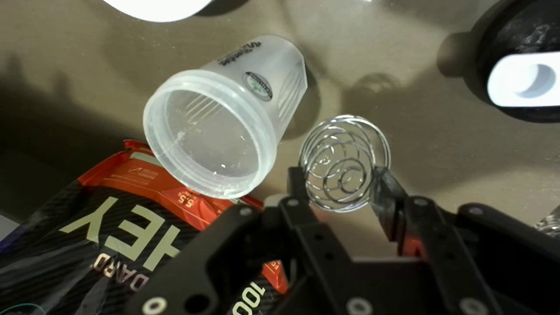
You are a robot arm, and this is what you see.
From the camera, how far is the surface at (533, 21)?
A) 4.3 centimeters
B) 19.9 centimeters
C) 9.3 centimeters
B)
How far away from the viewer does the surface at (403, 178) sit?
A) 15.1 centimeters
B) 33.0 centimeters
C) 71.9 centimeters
B)
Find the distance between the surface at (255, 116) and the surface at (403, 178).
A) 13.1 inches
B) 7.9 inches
B)
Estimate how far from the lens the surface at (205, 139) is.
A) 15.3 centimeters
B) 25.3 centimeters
B)
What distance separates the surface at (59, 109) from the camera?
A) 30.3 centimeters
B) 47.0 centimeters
B)
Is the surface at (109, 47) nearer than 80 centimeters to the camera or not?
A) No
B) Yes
B)
